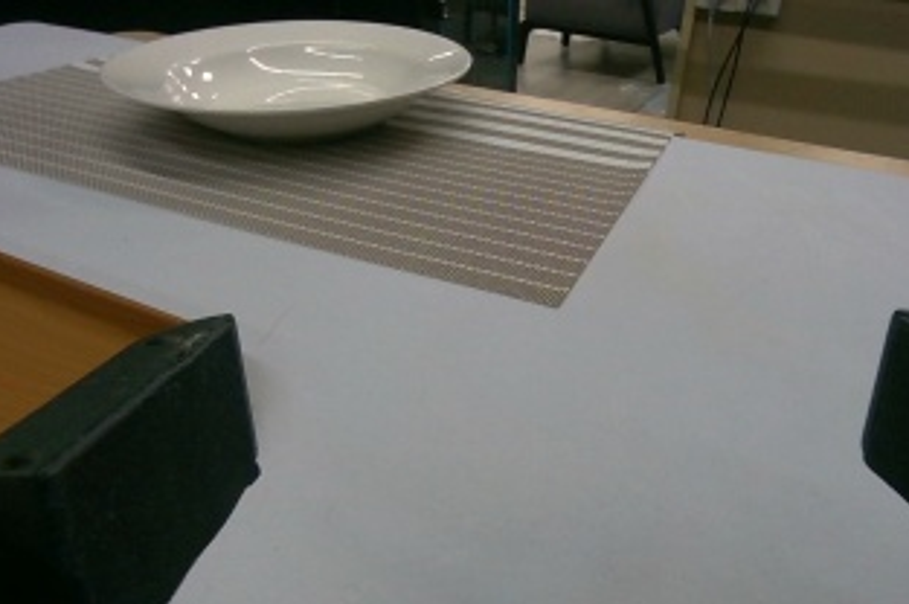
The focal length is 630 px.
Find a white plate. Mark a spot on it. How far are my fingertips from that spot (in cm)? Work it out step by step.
Where the fingertips would meet: at (563, 384), depth ≈ 11.2 cm
White plate: at (277, 79), depth ≈ 43.2 cm
Ahead = object depth - fingertip depth = 43.2 - 11.2 = 32.0 cm
Right of the fingertips ≈ -17.1 cm
Down from the fingertips ≈ -19.1 cm
Distance = √(ahead² + right² + down²) = √(32.0² + (-17.1)² + (-19.1)²) = 41.0 cm
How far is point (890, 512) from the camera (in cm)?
16.7
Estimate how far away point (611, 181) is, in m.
0.336
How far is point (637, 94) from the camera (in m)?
2.651
